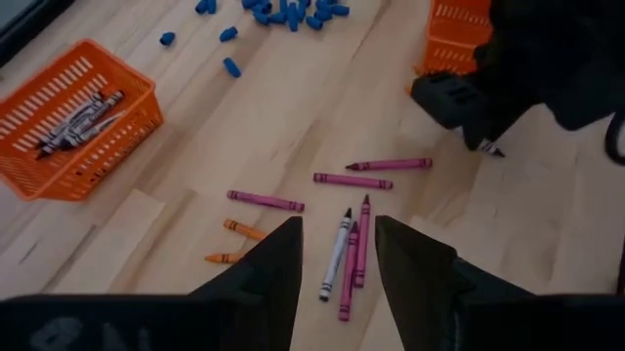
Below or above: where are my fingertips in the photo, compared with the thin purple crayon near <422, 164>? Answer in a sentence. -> In the photo, the fingertips are below the thin purple crayon near <422, 164>.
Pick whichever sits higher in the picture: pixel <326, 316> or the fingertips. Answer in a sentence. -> The fingertips are higher in the picture.
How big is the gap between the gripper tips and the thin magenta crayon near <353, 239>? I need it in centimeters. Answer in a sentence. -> The Euclidean distance from the gripper fingertips to the thin magenta crayon near <353, 239> is 20.1 cm.
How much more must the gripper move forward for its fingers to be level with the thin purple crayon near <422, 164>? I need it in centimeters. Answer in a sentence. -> The remaining forward travel before the fingers are even with the thin purple crayon near <422, 164> is 22.6 cm.
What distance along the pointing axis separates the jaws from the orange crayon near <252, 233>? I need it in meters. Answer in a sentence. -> The axial distance from the jaws to the orange crayon near <252, 233> is 0.174 m.
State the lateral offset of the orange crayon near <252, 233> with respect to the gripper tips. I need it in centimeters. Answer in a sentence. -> The left/right displacement of the orange crayon near <252, 233> relative to the tool tip is 7.1 cm left.
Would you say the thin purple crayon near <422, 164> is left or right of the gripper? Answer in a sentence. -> To bring the tool in line with the thin purple crayon near <422, 164>, nudge it right.
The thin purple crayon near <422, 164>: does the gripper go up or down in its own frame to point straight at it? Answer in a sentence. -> For pointing at the thin purple crayon near <422, 164>, the required vertical shift in the gripper frame is down.
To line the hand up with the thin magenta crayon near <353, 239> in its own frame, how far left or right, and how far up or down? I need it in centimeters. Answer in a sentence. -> The alignment correction needed for the thin magenta crayon near <353, 239> in the gripper's own frame is 2.6 cm right and 10.4 cm down.
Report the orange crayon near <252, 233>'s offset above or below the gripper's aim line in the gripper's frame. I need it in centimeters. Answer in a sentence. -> For the arm to point straight at the orange crayon near <252, 233>, its up/down shift in gripper coordinates is 10.0 cm down.
